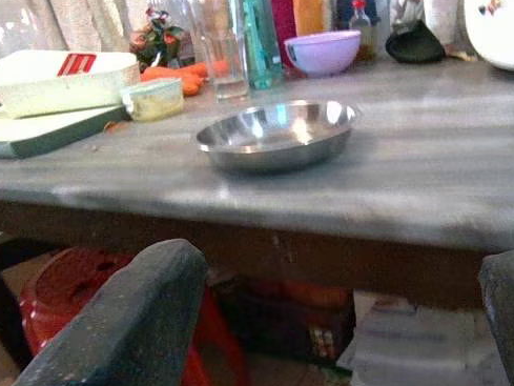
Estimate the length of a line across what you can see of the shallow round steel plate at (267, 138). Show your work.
Physical size ≈ 12.7 cm
Opposite edges: (201, 148), (350, 127)
Apparent size = √((350 - 201)² + (148 - 127)²) = 150 px
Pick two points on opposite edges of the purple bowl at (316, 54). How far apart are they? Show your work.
Physical size ≈ 12.2 cm
Opposite edges: (290, 60), (358, 47)
Apparent size = √((358 - 290)² + (60 - 47)²) = 69 px
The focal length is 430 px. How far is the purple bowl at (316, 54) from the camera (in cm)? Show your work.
Depth = focal length · physical size / apparent size = 430 · 12.2 / 69 = 76.0 cm
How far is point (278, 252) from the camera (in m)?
0.339
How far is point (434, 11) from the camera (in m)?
0.759
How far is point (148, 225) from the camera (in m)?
0.381
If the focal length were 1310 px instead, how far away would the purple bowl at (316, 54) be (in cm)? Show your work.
Depth = focal length · physical size / apparent size = 1310 · 12.2 / 69 = 231.6 cm
